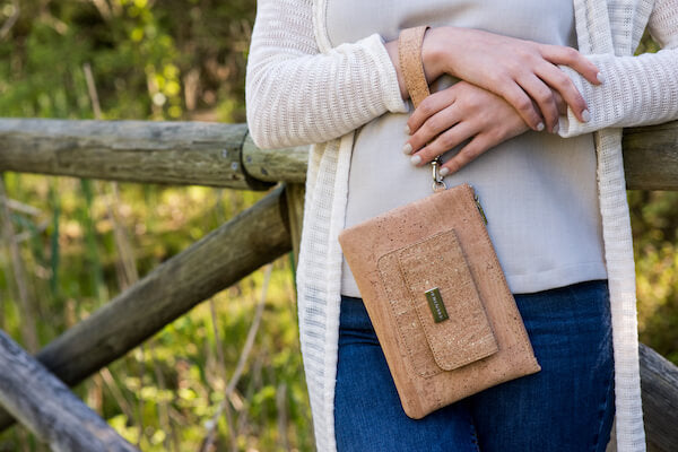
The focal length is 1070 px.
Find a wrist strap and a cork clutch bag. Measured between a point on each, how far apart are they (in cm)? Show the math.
Wrist strap: at (413, 62), depth ≈ 109.6 cm
Cork clutch bag: at (437, 295), depth ≈ 107.6 cm
Offset in the image plane ≈ 23.8 cm
Depth offset = 109.6 − 107.6 = 2.0 cm
Total distance = √(offset in the image plane² + depth offset²) = √(23.8² + 2.0²) = 23.9 cm
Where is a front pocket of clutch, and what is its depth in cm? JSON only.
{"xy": [436, 305], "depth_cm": 107.6}
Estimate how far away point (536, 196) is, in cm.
109.6
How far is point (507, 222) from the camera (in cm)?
109.1
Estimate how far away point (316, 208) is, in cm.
117.6
